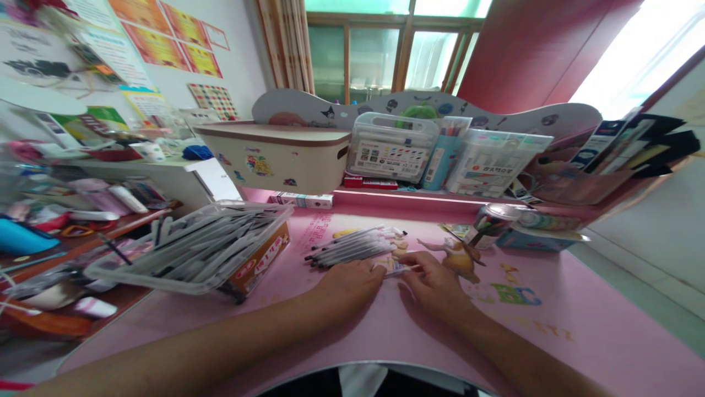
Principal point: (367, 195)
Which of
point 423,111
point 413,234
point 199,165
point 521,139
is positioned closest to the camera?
point 521,139

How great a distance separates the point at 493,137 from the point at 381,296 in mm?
403

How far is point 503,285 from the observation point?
31.8 cm

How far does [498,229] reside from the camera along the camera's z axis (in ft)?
1.180

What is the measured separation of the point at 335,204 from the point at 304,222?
0.422ft

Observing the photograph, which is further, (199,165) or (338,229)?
(199,165)

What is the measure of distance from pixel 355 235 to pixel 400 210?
8.61 inches

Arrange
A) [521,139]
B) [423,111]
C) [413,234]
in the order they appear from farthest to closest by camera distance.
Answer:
[413,234] > [423,111] > [521,139]

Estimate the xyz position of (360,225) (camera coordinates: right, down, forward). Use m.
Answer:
(-0.019, 0.106, 0.458)

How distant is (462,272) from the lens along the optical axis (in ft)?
1.110

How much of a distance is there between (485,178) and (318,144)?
31.3 centimetres

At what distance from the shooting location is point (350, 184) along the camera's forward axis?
0.373m

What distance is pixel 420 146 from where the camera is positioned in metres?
0.337

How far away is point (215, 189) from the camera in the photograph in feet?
2.827

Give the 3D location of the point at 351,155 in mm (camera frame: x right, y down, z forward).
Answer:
(-32, -113, 359)

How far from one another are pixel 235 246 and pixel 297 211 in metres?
0.298

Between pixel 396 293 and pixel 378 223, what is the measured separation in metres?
0.214

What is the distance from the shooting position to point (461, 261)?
365 mm

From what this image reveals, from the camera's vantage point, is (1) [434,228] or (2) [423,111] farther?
(1) [434,228]

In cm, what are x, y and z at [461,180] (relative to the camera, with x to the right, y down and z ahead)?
(18.5, -4.1, 33.5)

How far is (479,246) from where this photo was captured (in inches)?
15.37

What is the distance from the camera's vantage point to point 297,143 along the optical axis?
25.2cm

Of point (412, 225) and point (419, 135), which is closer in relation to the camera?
point (419, 135)
